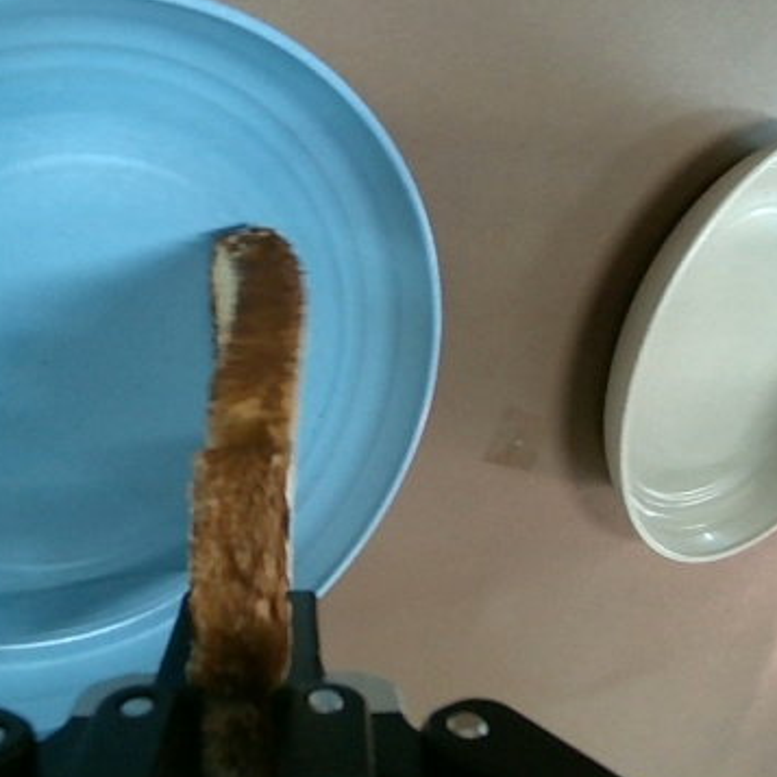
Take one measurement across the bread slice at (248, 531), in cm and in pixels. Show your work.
Actual span ≈ 1.4 cm
Endpoints: (193, 529), (288, 533)
Span in pixels = √((288 − 193)² + (533 − 529)²) = 95 px
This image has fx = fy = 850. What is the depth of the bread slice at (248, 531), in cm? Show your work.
Distance = focal length × actual span / span in pixels = 850 × 1.4 / 95 = 12.5 cm
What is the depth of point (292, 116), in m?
0.220
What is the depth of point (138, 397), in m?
0.237
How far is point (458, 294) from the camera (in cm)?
29.2
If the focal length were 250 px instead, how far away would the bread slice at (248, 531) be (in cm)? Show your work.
Distance = focal length × actual span / span in pixels = 250 × 1.4 / 95 = 3.7 cm
